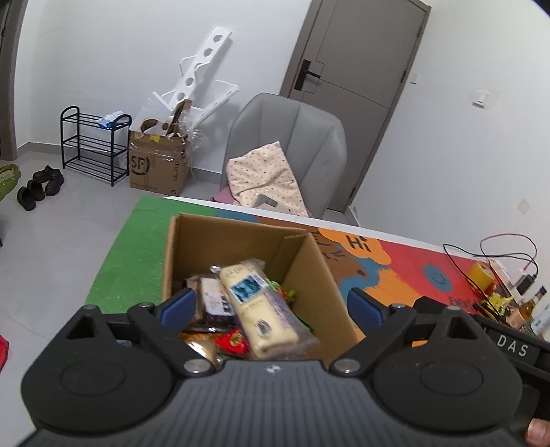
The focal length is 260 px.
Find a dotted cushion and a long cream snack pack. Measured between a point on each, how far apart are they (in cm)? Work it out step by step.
Dotted cushion: at (265, 175), depth: about 97.4 cm
Long cream snack pack: at (256, 306), depth: about 22.9 cm
Offset across the image: about 28.0 cm
Depth offset = 97.4 - 22.9 = 74.5 cm
Straight-line distance = sqrt(offset across the image^2 + depth offset^2) = sqrt(28.0^2 + 74.5^2) = 79.6 cm
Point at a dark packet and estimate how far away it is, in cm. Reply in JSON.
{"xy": [213, 306], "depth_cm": 25.1}
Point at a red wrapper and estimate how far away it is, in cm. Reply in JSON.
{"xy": [234, 339], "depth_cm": 22.7}
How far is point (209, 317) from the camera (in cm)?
24.1
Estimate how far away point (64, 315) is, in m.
0.825
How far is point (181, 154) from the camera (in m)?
1.530
